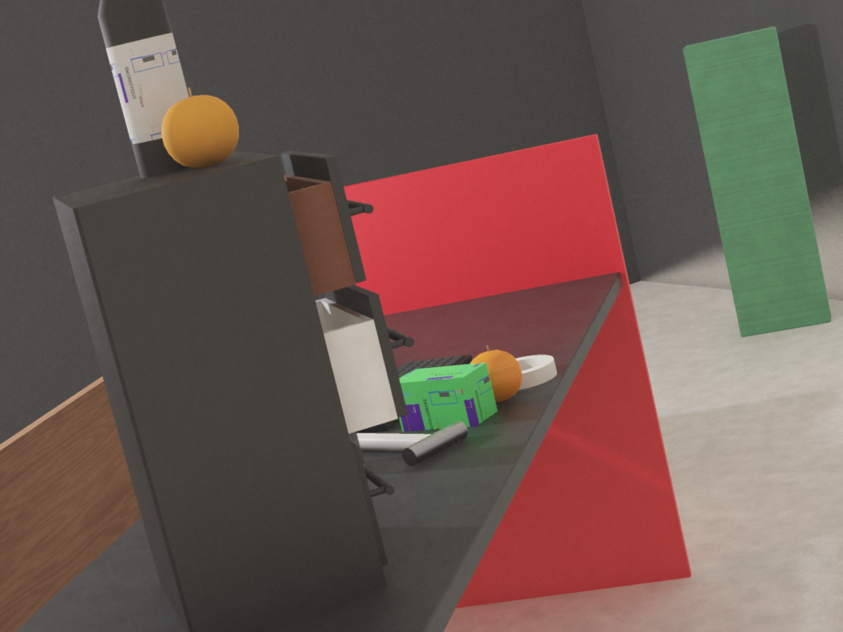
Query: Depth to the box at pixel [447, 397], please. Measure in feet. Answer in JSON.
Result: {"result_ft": 7.9}
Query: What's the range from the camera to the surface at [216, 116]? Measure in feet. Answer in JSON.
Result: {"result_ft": 5.9}
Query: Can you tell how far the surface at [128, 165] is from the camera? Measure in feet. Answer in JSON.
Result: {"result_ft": 18.3}
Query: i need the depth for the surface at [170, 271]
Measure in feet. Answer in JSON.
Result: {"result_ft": 5.7}
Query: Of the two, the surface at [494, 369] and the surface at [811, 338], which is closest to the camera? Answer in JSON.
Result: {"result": "surface at [494, 369]"}
